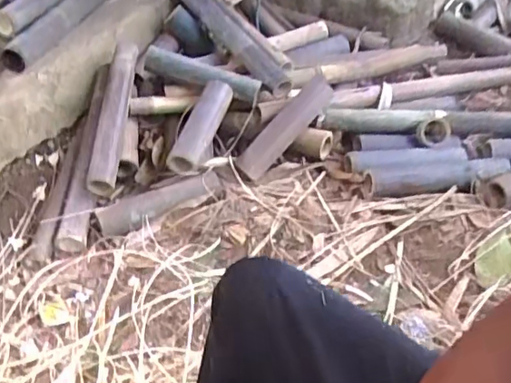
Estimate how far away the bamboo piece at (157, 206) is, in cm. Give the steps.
Edge pixels: (99, 226), (219, 178)
Physical span: about 32.7 cm
Span in pixels = sqrt((219 - 99)^2 + (226 - 178)^2) = 129 px
Focal length: about 550 px
Depth = focal length * physical span / span in pixels = 550 * 32.7 / 129 = 139.4 cm
